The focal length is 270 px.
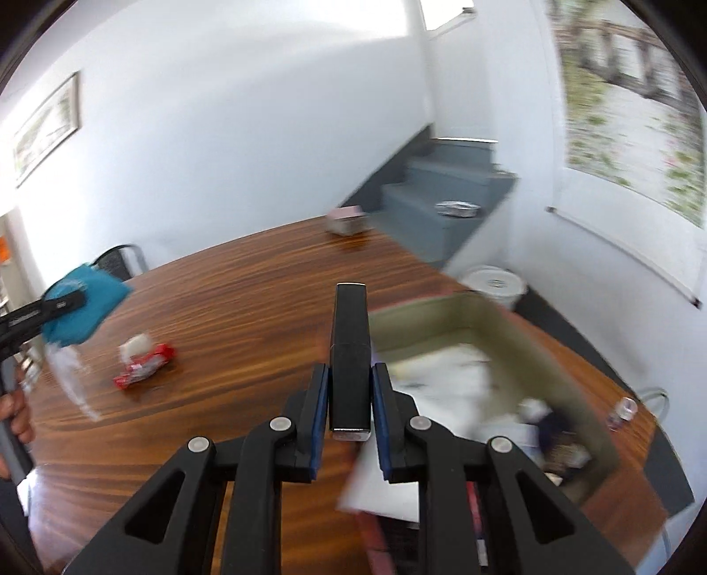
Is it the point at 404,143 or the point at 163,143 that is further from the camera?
the point at 404,143

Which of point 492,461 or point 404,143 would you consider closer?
point 492,461

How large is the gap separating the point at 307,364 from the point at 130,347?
29.1 cm

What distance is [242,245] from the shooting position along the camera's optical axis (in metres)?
0.704

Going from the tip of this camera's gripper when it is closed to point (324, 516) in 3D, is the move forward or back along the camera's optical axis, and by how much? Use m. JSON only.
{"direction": "forward", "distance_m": 0.033}

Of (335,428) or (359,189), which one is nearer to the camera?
(335,428)

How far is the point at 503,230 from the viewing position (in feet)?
4.024

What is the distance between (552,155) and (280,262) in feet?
3.812

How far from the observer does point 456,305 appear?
29.2 centimetres

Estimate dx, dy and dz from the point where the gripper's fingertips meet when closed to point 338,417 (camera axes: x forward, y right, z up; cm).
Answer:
(-3.3, -0.5, -0.7)

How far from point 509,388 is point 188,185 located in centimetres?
205.9

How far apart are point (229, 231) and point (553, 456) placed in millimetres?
2067

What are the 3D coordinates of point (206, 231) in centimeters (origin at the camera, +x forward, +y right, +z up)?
(176.1, -104.6, 52.5)

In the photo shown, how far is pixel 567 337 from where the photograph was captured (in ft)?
3.093

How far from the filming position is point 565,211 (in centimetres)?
82.4

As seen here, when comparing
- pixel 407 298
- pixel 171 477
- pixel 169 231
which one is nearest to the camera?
pixel 171 477

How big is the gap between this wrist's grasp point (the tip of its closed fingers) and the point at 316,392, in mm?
41

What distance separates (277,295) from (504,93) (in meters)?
1.422

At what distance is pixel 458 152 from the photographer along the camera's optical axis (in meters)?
1.538

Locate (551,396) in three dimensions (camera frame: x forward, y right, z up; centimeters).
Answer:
(18.4, 18.2, -8.5)

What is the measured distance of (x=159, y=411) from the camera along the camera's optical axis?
10.16 inches

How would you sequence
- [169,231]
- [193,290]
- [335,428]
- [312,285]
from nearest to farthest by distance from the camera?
1. [335,428]
2. [312,285]
3. [193,290]
4. [169,231]

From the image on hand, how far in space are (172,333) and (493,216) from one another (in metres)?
1.382

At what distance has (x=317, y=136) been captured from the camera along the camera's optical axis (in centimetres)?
161.0

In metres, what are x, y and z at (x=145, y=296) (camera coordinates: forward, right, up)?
(0.549, -0.512, 0.016)

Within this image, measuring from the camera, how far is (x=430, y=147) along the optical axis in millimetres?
1811

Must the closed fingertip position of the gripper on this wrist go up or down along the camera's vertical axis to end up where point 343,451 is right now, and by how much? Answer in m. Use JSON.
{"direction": "down", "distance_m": 0.092}
